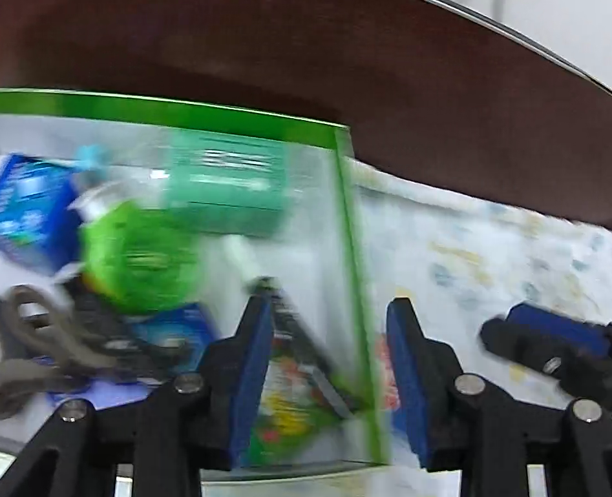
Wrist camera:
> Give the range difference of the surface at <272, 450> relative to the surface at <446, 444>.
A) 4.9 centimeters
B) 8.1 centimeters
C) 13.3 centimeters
C) 13.3 centimeters
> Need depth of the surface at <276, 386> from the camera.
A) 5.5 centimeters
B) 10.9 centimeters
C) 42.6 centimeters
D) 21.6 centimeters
D) 21.6 centimeters
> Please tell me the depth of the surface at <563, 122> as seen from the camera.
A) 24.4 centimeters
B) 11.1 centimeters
A) 24.4 centimeters
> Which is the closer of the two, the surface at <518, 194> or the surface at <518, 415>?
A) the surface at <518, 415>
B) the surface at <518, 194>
A) the surface at <518, 415>
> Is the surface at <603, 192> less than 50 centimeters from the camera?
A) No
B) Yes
B) Yes
